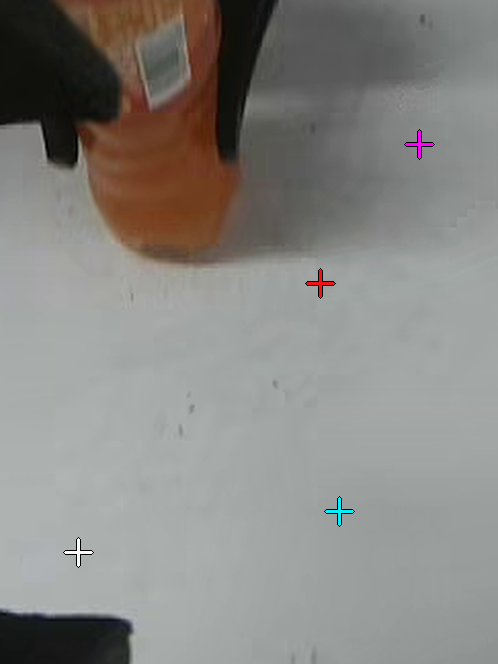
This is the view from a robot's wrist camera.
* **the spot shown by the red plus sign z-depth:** 41.6 cm
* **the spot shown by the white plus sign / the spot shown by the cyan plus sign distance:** 10.3 cm
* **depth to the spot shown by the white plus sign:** 39.0 cm
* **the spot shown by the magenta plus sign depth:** 43.1 cm
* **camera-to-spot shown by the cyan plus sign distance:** 39.0 cm
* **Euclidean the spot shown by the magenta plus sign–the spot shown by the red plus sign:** 7.5 cm
